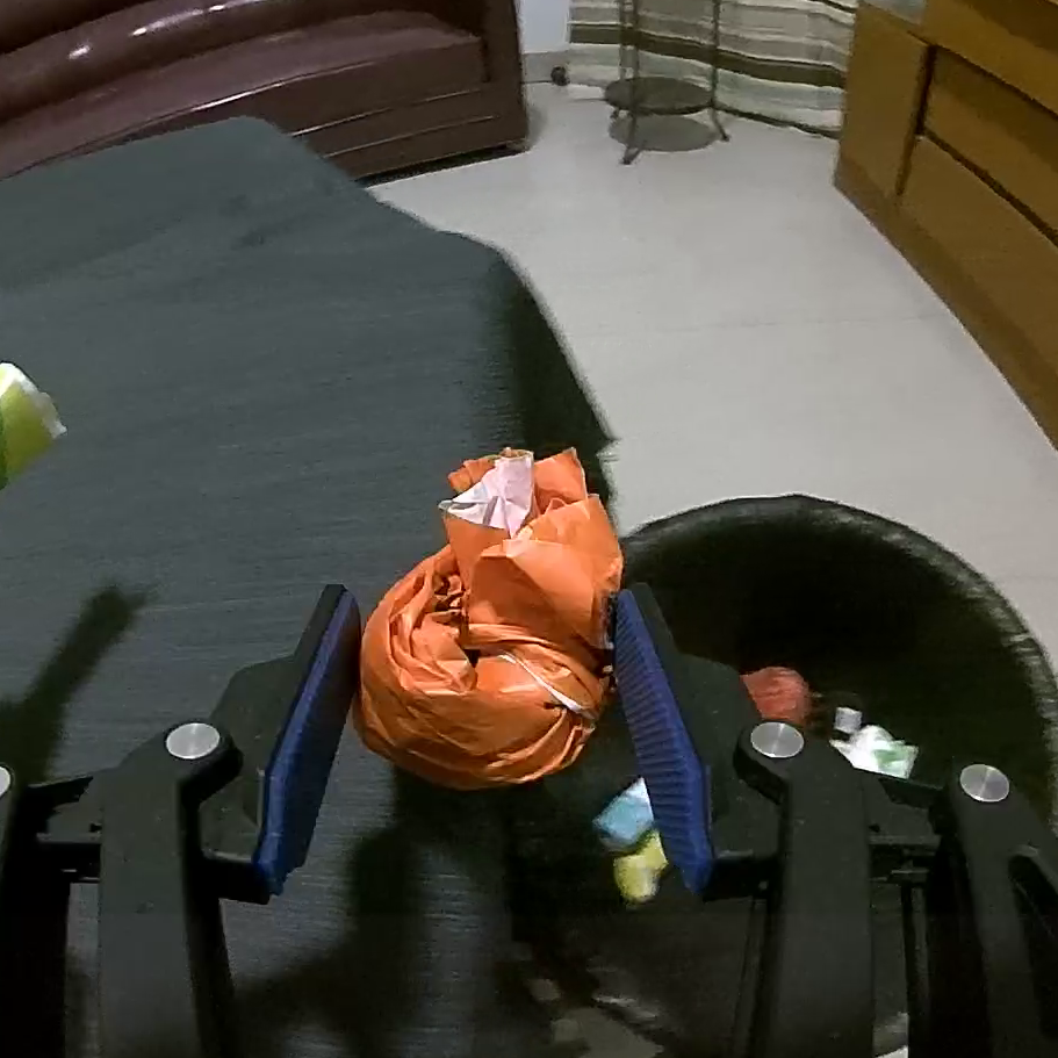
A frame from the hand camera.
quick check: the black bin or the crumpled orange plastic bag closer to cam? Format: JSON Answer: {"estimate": "crumpled orange plastic bag"}
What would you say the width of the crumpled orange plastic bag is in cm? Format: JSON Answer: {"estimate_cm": 3.6}
